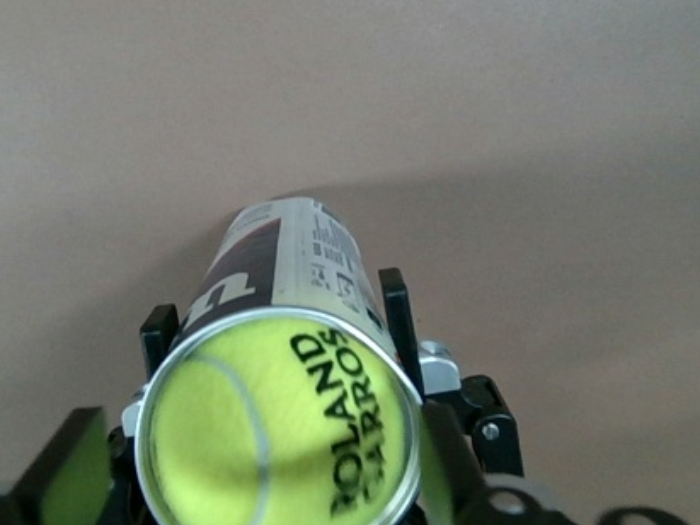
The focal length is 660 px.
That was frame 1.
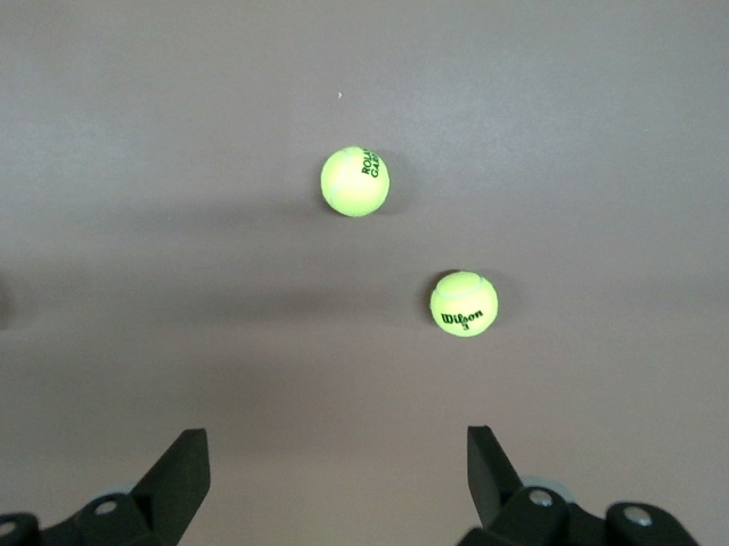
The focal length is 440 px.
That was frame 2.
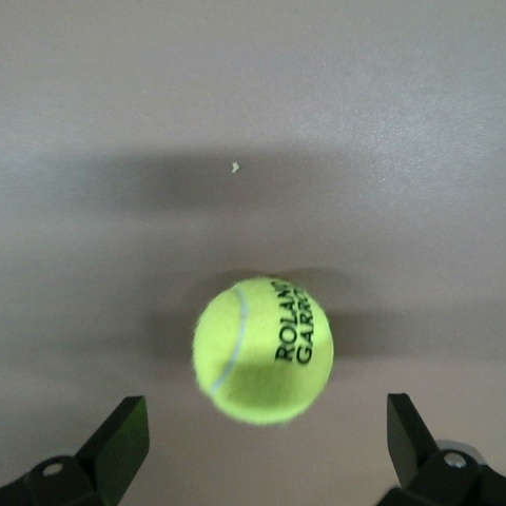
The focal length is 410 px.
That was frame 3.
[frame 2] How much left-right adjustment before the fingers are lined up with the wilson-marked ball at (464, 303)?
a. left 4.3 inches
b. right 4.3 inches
b
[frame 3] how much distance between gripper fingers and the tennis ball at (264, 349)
0.8 inches
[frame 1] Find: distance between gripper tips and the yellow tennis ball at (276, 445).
0.2 inches
